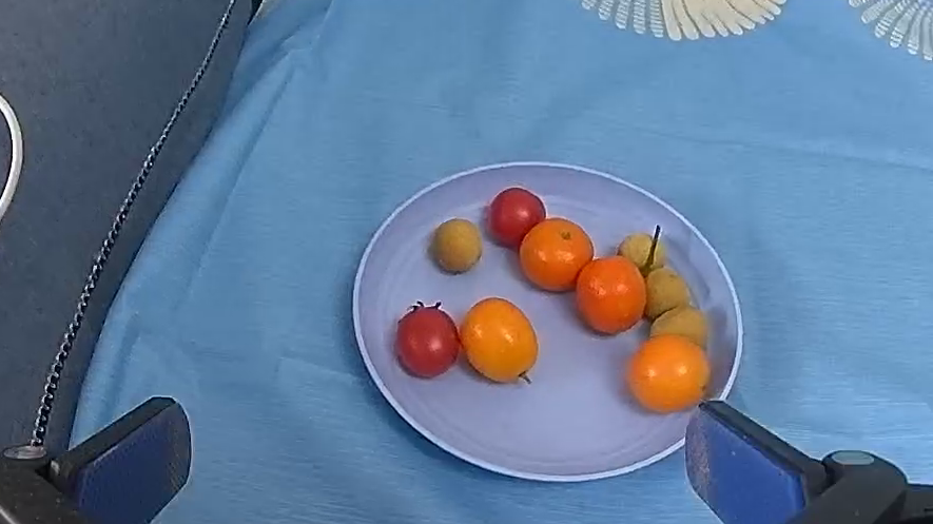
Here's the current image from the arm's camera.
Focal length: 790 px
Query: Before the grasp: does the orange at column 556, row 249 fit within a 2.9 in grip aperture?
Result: Yes
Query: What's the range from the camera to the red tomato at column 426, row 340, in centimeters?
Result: 36.2 cm
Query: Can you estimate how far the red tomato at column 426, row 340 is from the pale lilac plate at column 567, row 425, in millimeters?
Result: 77 mm
